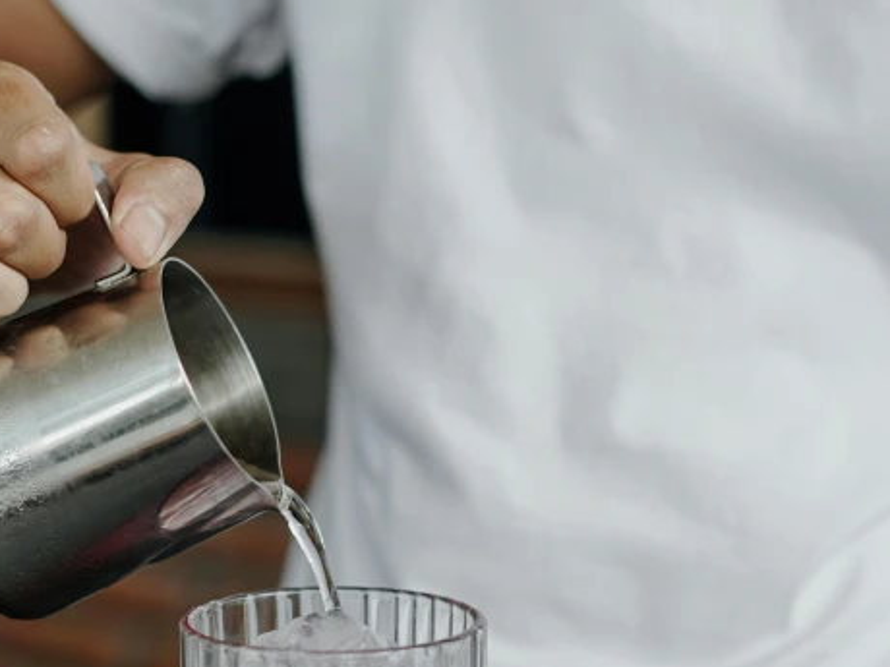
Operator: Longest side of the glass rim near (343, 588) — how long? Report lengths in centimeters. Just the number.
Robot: 8.0
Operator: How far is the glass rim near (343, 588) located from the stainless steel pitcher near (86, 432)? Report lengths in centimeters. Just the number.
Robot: 8.7
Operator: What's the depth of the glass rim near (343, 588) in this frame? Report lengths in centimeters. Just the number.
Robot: 82.1
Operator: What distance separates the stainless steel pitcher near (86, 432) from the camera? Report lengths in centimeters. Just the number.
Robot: 78.7
